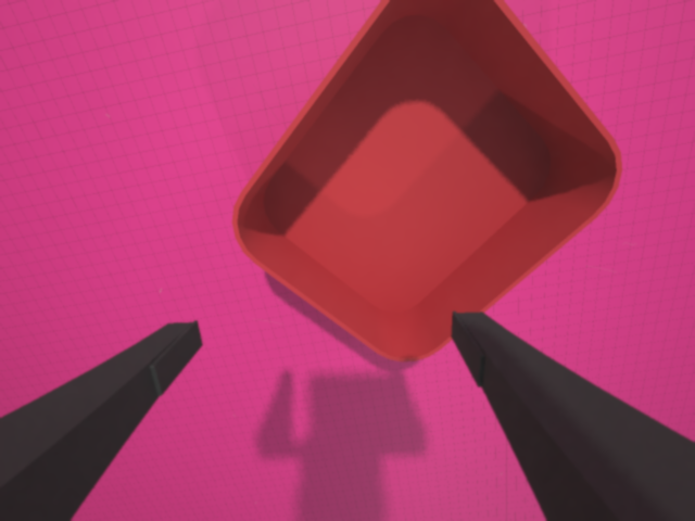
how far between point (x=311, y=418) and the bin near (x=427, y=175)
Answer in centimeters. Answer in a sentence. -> The distance from point (x=311, y=418) to the bin near (x=427, y=175) is 23.1 cm.
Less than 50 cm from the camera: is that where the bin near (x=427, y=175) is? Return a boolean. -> true
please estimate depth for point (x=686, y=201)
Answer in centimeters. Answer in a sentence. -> The camera sees point (x=686, y=201) at a depth of 21.5 cm.
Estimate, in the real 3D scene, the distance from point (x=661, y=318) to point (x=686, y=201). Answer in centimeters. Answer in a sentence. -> The Euclidean distance from point (x=661, y=318) to point (x=686, y=201) measures 9.3 cm.
